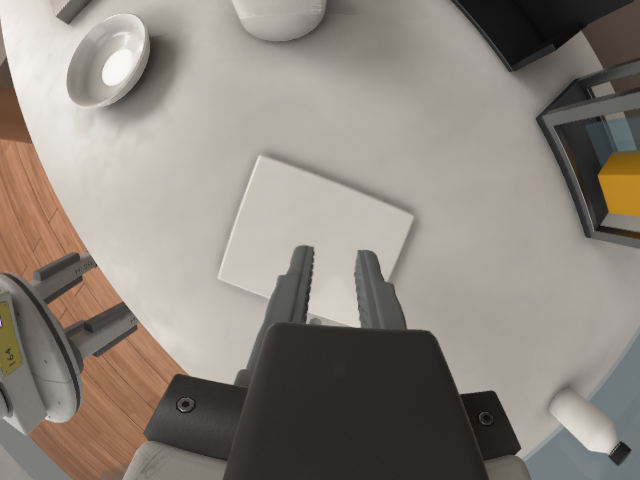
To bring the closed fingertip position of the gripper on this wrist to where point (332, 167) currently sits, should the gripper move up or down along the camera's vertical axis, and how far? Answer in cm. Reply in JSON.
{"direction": "up", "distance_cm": 7.7}

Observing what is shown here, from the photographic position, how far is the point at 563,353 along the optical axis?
0.30 m

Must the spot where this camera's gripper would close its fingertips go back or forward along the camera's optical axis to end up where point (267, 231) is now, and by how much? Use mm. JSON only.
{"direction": "forward", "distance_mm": 78}

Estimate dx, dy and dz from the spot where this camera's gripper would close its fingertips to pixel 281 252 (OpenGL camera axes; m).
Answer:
(-0.042, 0.001, -0.082)

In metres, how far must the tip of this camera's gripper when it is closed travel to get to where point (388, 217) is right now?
0.10

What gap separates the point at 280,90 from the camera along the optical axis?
237 millimetres

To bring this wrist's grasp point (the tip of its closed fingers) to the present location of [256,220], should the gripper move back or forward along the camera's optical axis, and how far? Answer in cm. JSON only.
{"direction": "forward", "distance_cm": 7.6}

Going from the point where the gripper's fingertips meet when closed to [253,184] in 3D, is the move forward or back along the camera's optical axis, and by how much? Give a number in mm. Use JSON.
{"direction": "forward", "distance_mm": 72}

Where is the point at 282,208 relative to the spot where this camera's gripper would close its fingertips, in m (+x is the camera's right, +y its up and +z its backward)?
(-0.041, 0.039, -0.076)

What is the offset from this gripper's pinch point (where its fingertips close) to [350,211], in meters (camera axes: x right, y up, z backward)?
(0.018, 0.037, -0.079)

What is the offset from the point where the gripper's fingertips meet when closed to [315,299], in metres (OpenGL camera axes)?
(-0.013, -0.042, -0.089)

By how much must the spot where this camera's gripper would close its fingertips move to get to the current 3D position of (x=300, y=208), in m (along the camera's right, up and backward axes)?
(-0.025, 0.039, -0.077)

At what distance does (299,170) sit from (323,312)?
0.424ft

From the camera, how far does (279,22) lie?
0.628 feet

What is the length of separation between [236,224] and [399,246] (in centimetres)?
14.6

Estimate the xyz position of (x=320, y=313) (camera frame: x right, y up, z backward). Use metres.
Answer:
(0.000, -0.068, -0.260)

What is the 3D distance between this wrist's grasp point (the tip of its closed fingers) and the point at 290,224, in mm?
89

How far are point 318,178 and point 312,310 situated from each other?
11.9 centimetres

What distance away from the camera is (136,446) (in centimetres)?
140.4

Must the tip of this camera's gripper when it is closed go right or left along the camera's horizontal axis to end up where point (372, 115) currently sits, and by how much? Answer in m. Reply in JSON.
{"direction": "right", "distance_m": 0.040}
